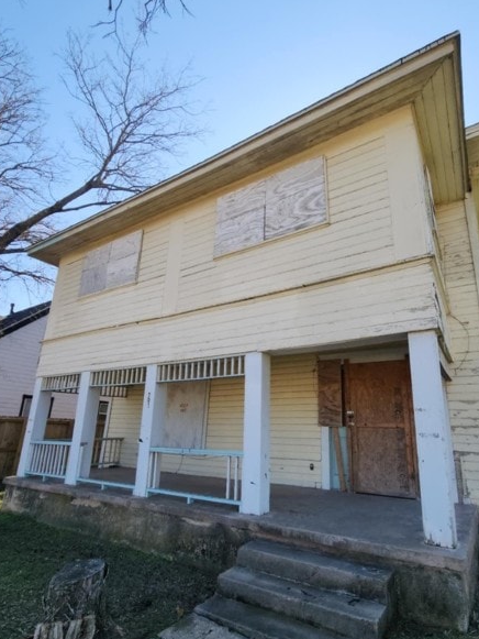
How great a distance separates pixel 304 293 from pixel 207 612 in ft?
11.5

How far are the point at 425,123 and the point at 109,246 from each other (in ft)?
20.1

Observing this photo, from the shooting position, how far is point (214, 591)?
3562 mm

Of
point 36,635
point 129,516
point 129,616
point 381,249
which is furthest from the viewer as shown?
point 129,516

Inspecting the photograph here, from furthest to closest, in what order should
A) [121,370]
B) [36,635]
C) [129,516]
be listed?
[121,370]
[129,516]
[36,635]

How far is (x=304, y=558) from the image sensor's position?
3211 mm

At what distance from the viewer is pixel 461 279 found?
18.9 ft

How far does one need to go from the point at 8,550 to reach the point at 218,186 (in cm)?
641

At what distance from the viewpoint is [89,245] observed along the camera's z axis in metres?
8.02

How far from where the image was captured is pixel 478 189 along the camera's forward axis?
21.1ft

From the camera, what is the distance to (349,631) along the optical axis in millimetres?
2449

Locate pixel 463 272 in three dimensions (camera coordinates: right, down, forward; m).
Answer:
(3.99, -0.84, 5.79)

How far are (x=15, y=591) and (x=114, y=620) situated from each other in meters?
1.46

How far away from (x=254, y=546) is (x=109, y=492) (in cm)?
319

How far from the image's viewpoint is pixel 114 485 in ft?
18.4

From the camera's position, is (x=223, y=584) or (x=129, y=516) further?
(x=129, y=516)

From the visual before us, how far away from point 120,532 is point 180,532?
1278 millimetres

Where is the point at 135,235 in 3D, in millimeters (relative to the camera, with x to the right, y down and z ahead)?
(-2035, -1653, 7103)

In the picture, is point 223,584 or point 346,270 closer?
point 223,584

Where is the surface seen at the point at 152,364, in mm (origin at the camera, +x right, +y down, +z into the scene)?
(-1439, 769, 5822)

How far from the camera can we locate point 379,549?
9.82ft

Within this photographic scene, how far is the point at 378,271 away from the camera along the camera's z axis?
3.87 m

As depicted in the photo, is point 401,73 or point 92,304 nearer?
point 401,73
